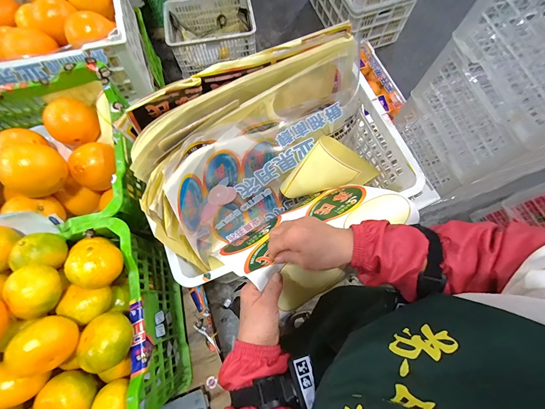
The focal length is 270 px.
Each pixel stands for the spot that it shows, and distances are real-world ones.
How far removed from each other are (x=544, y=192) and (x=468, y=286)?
3.727 feet

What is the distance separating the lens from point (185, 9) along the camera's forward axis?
5.518 feet

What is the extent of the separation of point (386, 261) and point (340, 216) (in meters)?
0.154

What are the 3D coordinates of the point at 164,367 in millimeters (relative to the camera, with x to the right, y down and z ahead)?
(-188, 284, 467)

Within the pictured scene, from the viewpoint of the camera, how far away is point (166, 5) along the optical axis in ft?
5.227

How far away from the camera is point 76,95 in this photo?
56.9 cm

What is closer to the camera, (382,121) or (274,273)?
(274,273)

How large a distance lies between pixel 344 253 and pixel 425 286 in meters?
0.109

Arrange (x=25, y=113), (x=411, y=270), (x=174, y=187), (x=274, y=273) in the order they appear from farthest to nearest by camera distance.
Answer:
(x=25, y=113)
(x=174, y=187)
(x=274, y=273)
(x=411, y=270)

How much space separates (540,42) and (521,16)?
3.64 inches

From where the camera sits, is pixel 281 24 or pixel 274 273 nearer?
pixel 274 273

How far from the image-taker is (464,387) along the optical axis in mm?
203

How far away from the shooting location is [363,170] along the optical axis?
0.588 m

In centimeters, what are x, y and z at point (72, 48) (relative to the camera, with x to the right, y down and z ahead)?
(-42.7, -33.5, 57.3)

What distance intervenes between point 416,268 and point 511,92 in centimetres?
55.6

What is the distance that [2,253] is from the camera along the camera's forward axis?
14.99 inches

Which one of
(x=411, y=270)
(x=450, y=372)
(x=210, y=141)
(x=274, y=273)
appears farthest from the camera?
(x=210, y=141)

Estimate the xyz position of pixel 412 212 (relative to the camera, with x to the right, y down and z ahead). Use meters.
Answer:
(0.243, 0.014, 0.463)

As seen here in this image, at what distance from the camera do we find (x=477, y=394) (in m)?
0.194

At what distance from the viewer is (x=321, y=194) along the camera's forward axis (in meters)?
0.553

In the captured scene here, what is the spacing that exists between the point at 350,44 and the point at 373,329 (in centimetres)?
47.3

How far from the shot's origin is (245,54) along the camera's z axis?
65.09 inches

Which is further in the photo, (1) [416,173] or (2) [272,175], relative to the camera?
(2) [272,175]
